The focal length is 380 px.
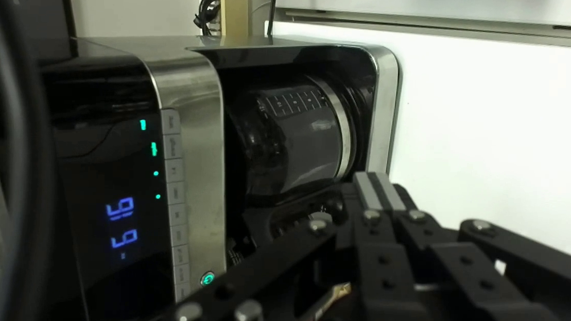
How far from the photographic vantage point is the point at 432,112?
39.8 cm

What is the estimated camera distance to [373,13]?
0.585m

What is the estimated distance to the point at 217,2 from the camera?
640mm

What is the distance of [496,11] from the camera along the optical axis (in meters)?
0.454

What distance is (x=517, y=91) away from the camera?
0.341 meters

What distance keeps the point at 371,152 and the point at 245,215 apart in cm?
15.9

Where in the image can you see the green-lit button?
[207,279]

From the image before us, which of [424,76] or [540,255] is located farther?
[424,76]

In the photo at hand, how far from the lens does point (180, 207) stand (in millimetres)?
261

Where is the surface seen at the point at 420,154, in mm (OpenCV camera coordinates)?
(152, -7, 418)

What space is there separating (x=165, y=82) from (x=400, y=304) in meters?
0.200

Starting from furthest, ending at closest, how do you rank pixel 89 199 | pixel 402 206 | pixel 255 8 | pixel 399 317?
pixel 255 8 → pixel 89 199 → pixel 402 206 → pixel 399 317

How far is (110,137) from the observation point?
0.717ft

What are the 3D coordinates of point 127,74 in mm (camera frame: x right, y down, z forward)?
(-92, -51, 226)

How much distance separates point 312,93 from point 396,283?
0.307 meters

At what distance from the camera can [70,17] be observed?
549 mm

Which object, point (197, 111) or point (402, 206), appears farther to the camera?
point (197, 111)

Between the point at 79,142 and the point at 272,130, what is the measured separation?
0.542 ft
